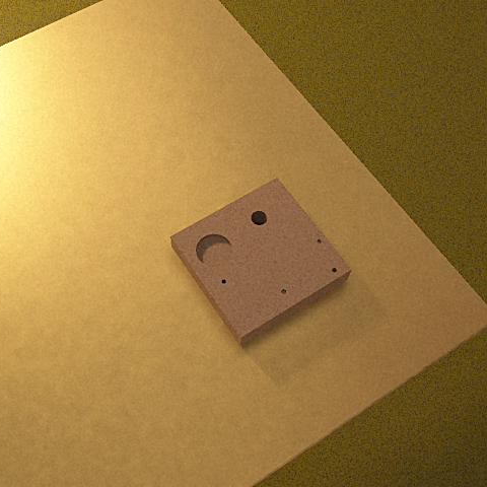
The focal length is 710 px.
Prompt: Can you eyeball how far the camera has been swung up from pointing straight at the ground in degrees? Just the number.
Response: 27

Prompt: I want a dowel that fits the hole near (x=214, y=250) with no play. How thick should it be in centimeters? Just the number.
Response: 4.8

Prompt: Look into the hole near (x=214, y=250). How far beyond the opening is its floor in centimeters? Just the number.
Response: 0.7

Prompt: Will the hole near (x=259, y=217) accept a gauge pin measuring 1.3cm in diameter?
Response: yes

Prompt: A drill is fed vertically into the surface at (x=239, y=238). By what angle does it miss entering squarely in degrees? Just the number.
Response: 0

